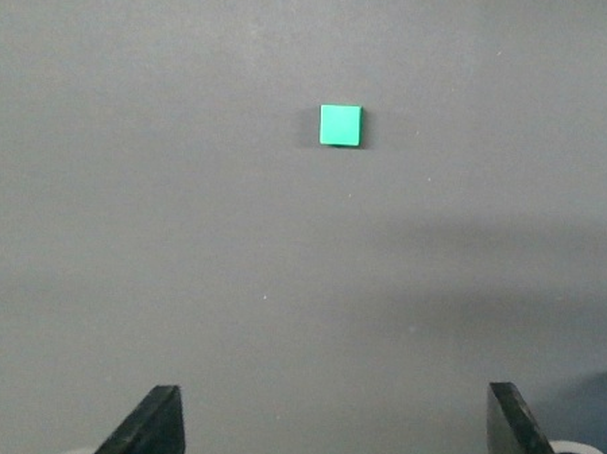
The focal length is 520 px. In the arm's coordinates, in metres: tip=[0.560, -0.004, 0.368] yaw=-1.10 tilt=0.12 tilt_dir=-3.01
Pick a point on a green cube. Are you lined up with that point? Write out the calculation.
Green cube: pixel (340, 120)
Spot straight below the gripper: (373, 209)
Error right in the picture ≈ -0.028 m
Error up in the picture ≈ 0.089 m
Picture right, in the arm's axes = (cos(yaw), sin(yaw)) = (cos(-1.10), sin(-1.10)) = (0.454, -0.891)
Picture up, in the arm's axes = (-sin(yaw), cos(yaw)) = (0.891, 0.454)
Move = error right × picture right + error up × picture up = -0.028 × (0.454, -0.891) + 0.089 × (0.891, 0.454) = (0.067, 0.065) m
Goal = tip + move = (0.560, -0.004) + (0.067, 0.065) = (0.627, 0.061) m
Length of the move = √(0.067² + 0.065²) = 0.093 m
Lined up (within 0.02 m)? 0.093 ≥ 0.02, so no
